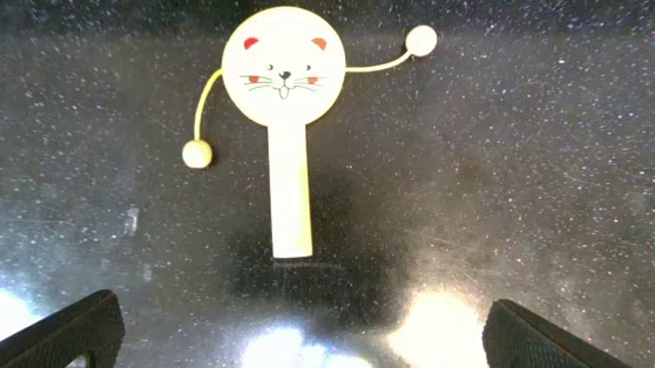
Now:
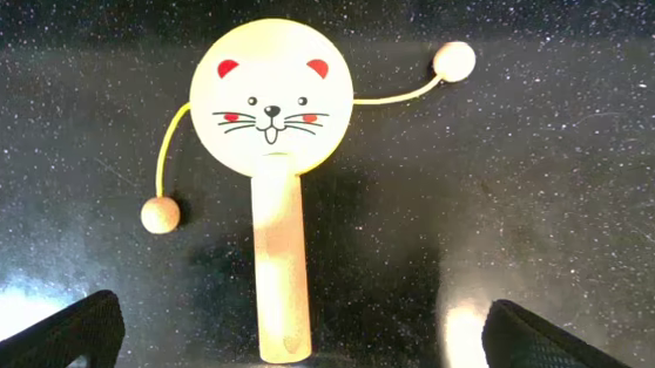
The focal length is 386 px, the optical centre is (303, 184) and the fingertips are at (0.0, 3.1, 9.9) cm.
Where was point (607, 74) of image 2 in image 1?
[536, 53]
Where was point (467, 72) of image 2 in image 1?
[431, 48]
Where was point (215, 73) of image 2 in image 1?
[241, 46]
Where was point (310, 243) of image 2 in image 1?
[312, 178]
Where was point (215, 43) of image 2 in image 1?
[241, 24]
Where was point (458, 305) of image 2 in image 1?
[424, 226]
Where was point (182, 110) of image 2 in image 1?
[215, 75]
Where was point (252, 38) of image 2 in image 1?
[270, 20]
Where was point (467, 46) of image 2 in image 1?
[431, 29]
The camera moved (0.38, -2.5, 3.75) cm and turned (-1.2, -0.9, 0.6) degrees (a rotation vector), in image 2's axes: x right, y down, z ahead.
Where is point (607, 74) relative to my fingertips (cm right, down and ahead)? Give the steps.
Match in image 1: (536, 53)
Lens distortion: small
With the camera's turn undone = (536, 53) rotated by (1.2, 0.9, -0.6) degrees = (545, 40)
Shift in x = 545 − 607 = -62 px
Pixels from centre = 545 − 303 = 242 px
Depth = (focal length × move right − pixels from centre × move ahead) / shift = (386 × 0.38 − 242 × 3.75) / (-62) = (146.68 − 907.5) / (-62) = -760.82 / (-62) = 12.3 cm
Right of the camera = (x − centre x) × depth / focal length = (607 − 303) × 12.3 / 386 = 9.7 cm
Down from the camera = (y − centre y) × depth / focal length = (74 − 184) × 12.3 / 386 = -3.5 cm
From the fingertips = (right, down, depth) − fingertips = (9.7, -3.5, 12.3) − (0.0, 3.1, 9.9) = (9.7, -6.6, 2.4) cm
Between the fingers? no
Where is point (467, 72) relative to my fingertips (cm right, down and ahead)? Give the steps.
Match in image 1: (431, 48)
Lens distortion: small
With the camera's turn undone = (431, 48) rotated by (1.2, 0.9, -0.6) degrees = (437, 37)
Shift in y = 37 − 72 = -35 px
Pixels from centre = 37 − 184 = -147 px
Depth = (focal length × move down − pixels from centre × move ahead) / shift = (386 × (-2.5) − (-147) × 3.75) / (-35) = (-965 − (-551.25)) / (-35) = -413.75 / (-35) = 11.8 cm
Right of the camera = (x − centre x) × depth / focal length = (467 − 303) × 11.8 / 386 = 5.0 cm
Down from the camera = (y − centre y) × depth / focal length = (72 − 184) × 11.8 / 386 = -3.4 cm
From the fingertips = (right, down, depth) − fingertips = (5.0, -3.4, 11.8) − (0.0, 3.1, 9.9) = (5.0, -6.5, 1.9) cm
Between the fingers? no
